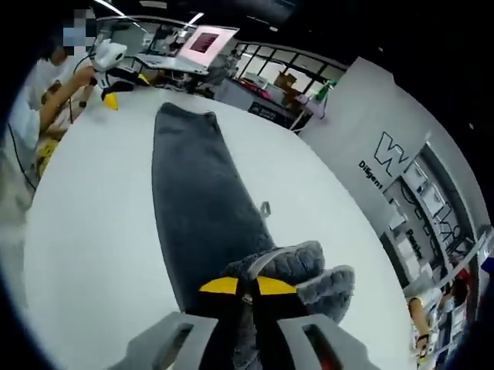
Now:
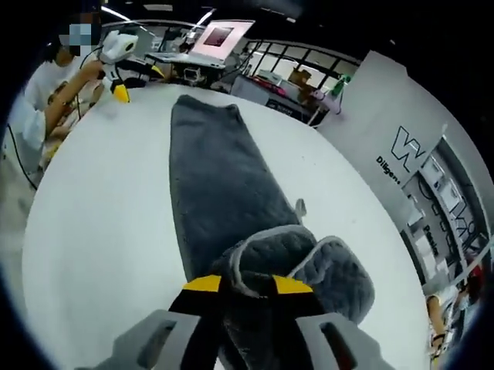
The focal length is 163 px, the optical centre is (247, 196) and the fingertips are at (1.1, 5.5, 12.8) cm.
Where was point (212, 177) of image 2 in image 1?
[189, 183]
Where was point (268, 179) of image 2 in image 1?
[238, 185]
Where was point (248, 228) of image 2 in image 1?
[218, 230]
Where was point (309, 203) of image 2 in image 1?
[275, 206]
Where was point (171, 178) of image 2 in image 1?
[153, 184]
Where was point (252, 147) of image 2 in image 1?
[226, 155]
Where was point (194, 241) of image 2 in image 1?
[174, 245]
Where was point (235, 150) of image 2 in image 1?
[210, 157]
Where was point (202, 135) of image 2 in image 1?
[182, 142]
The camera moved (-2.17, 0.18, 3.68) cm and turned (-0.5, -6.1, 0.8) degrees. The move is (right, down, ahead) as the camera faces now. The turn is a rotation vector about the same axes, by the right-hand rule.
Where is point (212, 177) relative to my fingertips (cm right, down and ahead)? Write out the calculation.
In image 1: (189, 183)
Lens distortion: small
Corrected for the turn = (189, 183) rotated by (0.5, 6.1, -0.8) degrees = (208, 183)
Parallax in y = 183 - 177 = 6 px, too small to triangulate
Estimated depth ≈ 22.0 cm
Right of the camera ≈ -4.9 cm
Down from the camera ≈ -2.6 cm
Offset = (right, down, depth) - fingertips = (-4.9, -2.6, 22.0) - (1.1, 5.5, 12.8) = (-6.0, -8.1, 9.2) cm
Between the fingers? no
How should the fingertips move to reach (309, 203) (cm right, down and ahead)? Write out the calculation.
In image 1: (275, 206)
Lens distortion: too large to triangulate
Estimated depth ≈ 30.0 cm
Right of the camera ≈ 11.9 cm
Down from the camera ≈ 1.4 cm
Offset = (right, down, depth) - fingertips = (11.9, 1.4, 30.0) - (1.1, 5.5, 12.8) = (10.8, -4.1, 17.2) cm
Between the fingers? no
